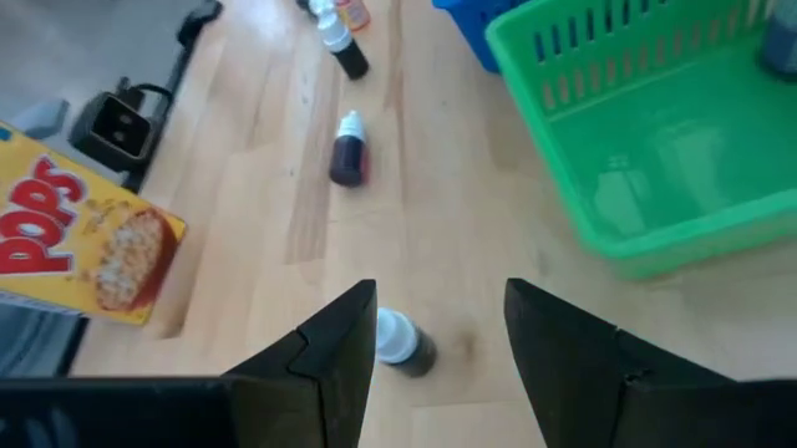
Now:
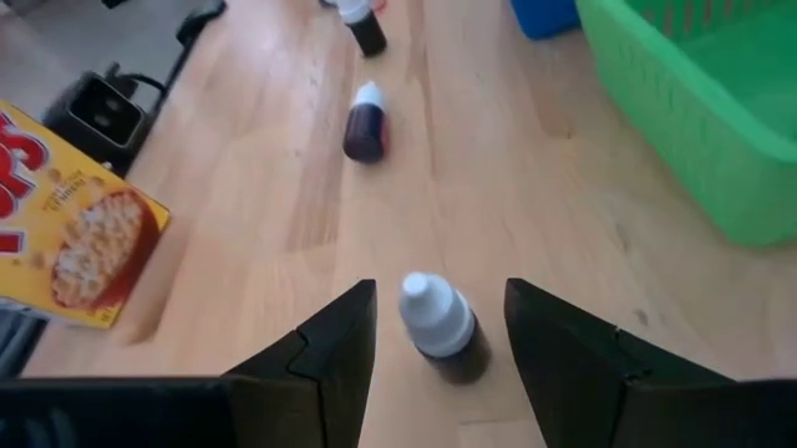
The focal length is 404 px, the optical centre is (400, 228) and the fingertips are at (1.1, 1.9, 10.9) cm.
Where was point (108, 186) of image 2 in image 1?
[133, 207]
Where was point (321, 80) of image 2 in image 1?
[312, 99]
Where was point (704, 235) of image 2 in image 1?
[602, 266]
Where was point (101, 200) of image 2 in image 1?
[128, 220]
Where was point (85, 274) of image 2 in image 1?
[122, 283]
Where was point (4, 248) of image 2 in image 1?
[57, 268]
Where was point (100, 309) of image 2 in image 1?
[135, 310]
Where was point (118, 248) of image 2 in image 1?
[145, 258]
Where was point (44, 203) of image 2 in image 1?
[84, 228]
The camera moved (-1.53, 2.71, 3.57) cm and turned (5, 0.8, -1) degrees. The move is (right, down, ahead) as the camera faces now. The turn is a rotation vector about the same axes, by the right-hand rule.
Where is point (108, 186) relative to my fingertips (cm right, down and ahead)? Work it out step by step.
Match in image 1: (133, 207)
Lens distortion: small
Corrected for the turn = (133, 207) rotated by (-5, -0.8, 1) degrees = (125, 238)
Shift in y = 238 - 186 = 52 px
Pixels from centre = 238 - 228 = 10 px
Depth = (focal length × move down - pixels from centre × move ahead) / shift = (404 × 2.71 - 10 × 3.57) / 52 = (1094.84 - 35.7) / 52 = 1059.14 / 52 = 20.4 cm
Right of the camera ≈ -14.9 cm
Down from the camera ≈ -2.2 cm
Offset = (right, down, depth) - fingertips = (-14.9, -2.2, 20.4) - (1.1, 1.9, 10.9) = (-16.0, -4.1, 9.5) cm
If I closed now, would that point be between the fingertips? no
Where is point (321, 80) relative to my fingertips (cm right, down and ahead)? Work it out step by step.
Match in image 1: (312, 99)
Lens distortion: small
Corrected for the turn = (312, 99) rotated by (-5, -0.8, 1) degrees = (310, 135)
Shift in y = 135 - 80 = 55 px
Pixels from centre = 135 - 228 = -93 px
Depth = (focal length × move down - pixels from centre × move ahead) / shift = (404 × 2.71 - (-93) × 3.57) / 55 = (1094.84 - (-332.01)) / 55 = 1426.85 / 55 = 25.9 cm
Right of the camera = (x - centre x) × depth / focal length = (321 - 400) × 25.9 / 404 = -5.1 cm
Down from the camera = (y - centre y) × depth / focal length = (80 - 228) × 25.9 / 404 = -9.5 cm
Offset = (right, down, depth) - fingertips = (-5.1, -9.5, 25.9) - (1.1, 1.9, 10.9) = (-6.2, -11.4, 15.0) cm
If I closed now, would that point be between the fingertips? no
